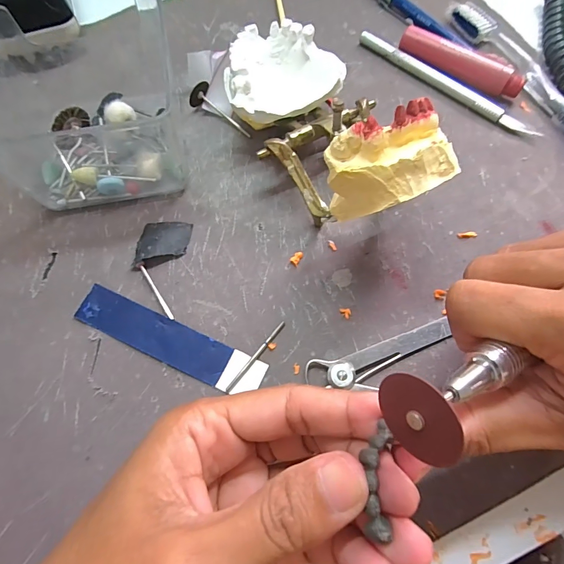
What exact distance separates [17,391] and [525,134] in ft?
1.086

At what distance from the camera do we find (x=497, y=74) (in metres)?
0.240

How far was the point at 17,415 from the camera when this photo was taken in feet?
0.573

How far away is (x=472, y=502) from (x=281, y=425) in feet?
0.339

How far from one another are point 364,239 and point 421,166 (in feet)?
0.243

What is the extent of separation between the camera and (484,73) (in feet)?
0.799

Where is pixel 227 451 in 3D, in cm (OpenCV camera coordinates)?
(-1.9, 6.1, 13.1)

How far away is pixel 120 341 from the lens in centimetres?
18.7

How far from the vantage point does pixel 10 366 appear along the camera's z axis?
18.3 centimetres

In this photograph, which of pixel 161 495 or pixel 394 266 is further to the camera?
pixel 394 266

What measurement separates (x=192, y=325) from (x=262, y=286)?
0.139 ft

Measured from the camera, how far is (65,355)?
185mm

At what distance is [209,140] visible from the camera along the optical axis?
239 millimetres

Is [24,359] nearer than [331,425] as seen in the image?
No

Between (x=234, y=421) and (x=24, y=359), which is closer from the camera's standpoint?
(x=234, y=421)

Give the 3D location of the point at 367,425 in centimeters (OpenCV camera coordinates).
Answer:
(2.8, 4.6, 11.8)

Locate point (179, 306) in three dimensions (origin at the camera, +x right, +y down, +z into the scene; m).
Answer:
(-0.055, 0.013, 0.195)

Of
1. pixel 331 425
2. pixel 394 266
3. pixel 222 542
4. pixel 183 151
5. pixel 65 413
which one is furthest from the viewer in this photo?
pixel 183 151

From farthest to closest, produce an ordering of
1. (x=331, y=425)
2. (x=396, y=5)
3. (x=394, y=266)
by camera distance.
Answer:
(x=396, y=5) > (x=394, y=266) > (x=331, y=425)

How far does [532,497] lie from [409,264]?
0.121 m

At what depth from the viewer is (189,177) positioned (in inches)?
8.92

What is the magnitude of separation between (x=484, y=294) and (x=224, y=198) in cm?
15.2

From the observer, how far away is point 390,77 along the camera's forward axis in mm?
261
